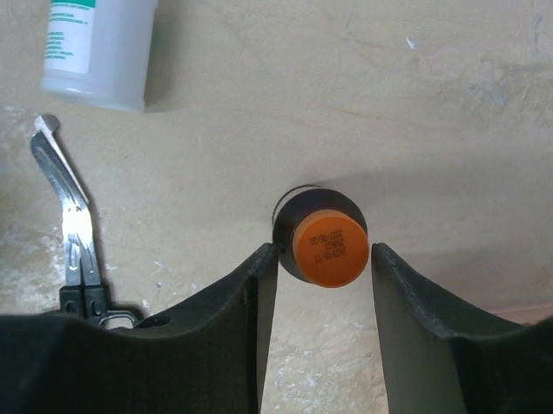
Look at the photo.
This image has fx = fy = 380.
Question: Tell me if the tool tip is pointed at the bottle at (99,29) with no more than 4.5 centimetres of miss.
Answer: no

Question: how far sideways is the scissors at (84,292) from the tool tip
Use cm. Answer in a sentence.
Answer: In the left-right direction, the scissors at (84,292) is displaced from the claw by 14.1 centimetres to the left.

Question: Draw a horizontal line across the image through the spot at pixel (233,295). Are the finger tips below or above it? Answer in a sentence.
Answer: In the image, the finger tips are above the spot at pixel (233,295).

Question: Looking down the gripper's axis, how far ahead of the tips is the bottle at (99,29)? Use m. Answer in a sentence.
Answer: The approach-axis offset between the TCP and the bottle at (99,29) is 0.092 metres.

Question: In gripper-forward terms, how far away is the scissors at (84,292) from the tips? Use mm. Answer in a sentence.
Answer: Projected onto the approach axis, the distance from the fingertips to the scissors at (84,292) comes to 18 millimetres.

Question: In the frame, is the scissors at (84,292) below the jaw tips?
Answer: Yes.

